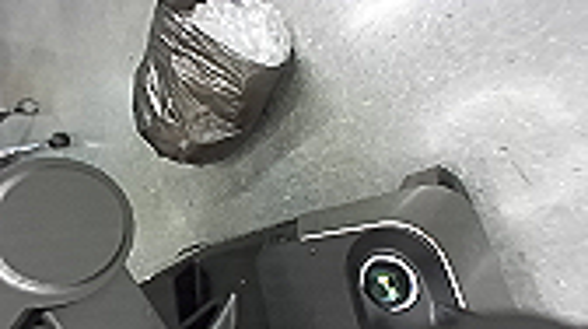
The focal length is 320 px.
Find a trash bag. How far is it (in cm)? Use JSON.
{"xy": [204, 85], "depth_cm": 52.7}
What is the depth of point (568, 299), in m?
0.438
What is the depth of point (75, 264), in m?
0.252
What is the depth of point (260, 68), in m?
0.522
